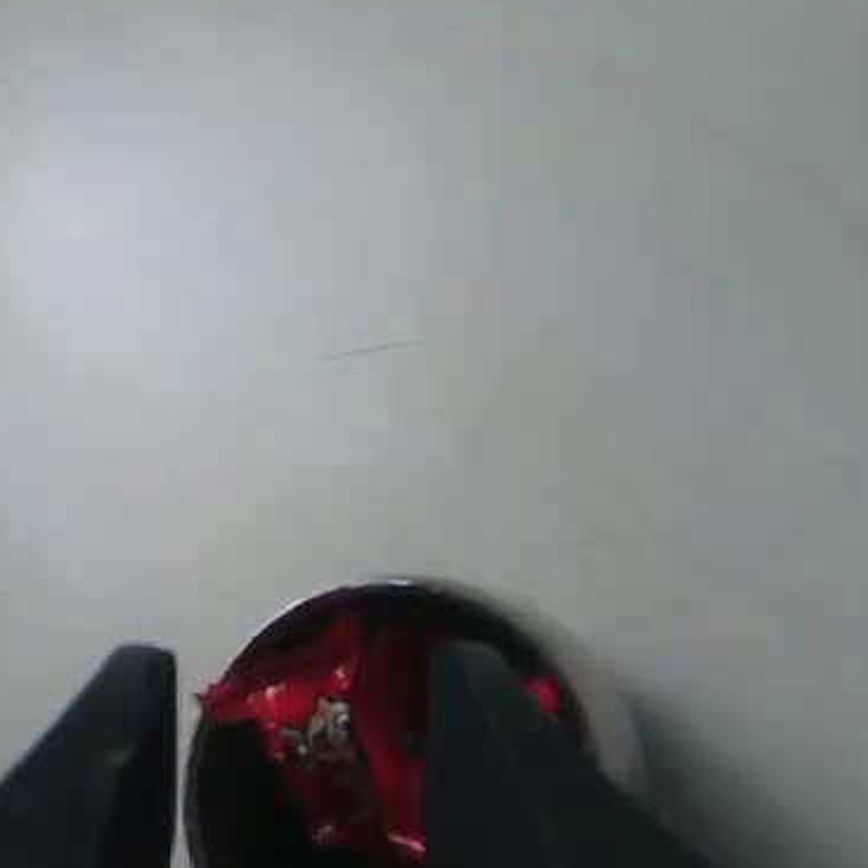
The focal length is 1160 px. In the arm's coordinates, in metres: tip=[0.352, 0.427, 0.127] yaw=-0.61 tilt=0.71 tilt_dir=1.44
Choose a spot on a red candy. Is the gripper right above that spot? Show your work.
Red candy: pixel (327, 732)
Going straight down, the gripper lands at: (534, 730)
Gap right in the image ≈ -0.020 m
Gap up in the image ≈ -0.001 m
Image right, in the arm's axes = (cos(yaw), sin(yaw)) = (cos(-0.61), sin(-0.61)) = (0.820, -0.573)
Image up, in the arm's axes = (-sin(yaw), cos(yaw)) = (0.573, 0.820)
Move = gap right × image right + gap up × image up = -0.020 × (0.820, -0.573) + (-0.001) × (0.573, 0.820) = (-0.017, 0.011) m
New position = tip + move = (0.352, 0.427) + (-0.017, 0.011) = (0.335, 0.438) m
Distance to move = √((-0.017)² + 0.011²) = 0.02025 m
Lined up (within 0.02 m)? 0.02025 ≥ 0.02, so no
